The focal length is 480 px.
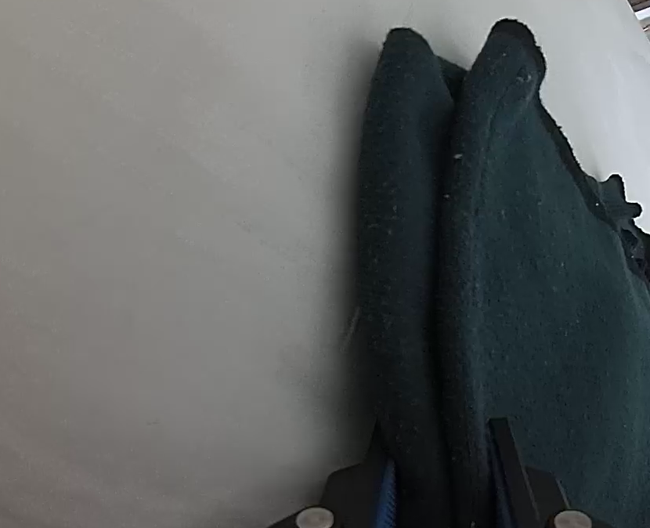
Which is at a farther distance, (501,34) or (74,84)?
(501,34)

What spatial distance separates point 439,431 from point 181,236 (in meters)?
0.072

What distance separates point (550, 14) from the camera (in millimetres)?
340

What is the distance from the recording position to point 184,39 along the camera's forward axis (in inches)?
4.48

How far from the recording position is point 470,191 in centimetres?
12.9

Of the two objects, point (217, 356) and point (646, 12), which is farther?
point (646, 12)

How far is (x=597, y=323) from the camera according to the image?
0.173 metres

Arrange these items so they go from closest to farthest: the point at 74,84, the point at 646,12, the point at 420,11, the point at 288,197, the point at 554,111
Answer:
the point at 74,84
the point at 288,197
the point at 420,11
the point at 554,111
the point at 646,12

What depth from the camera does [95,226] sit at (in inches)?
3.57

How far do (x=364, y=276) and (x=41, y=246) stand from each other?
0.075m

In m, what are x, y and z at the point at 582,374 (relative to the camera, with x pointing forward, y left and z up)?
(0.158, -0.095, -0.041)

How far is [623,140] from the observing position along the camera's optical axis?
0.393 metres

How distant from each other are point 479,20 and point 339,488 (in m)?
0.246

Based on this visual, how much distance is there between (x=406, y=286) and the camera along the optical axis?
11.4cm

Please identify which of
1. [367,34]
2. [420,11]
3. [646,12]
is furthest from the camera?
[646,12]

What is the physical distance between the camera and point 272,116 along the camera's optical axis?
0.417 ft

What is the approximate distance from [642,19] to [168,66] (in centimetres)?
271.8

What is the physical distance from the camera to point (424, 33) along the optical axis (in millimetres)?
190

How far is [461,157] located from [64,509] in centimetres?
13.2

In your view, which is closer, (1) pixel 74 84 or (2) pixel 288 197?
(1) pixel 74 84

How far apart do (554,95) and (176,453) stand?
12.02 inches

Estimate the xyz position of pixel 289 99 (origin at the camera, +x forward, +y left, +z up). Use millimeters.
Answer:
(132, 12, 46)

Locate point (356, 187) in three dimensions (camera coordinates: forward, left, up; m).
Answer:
(0.141, -0.009, 0.022)
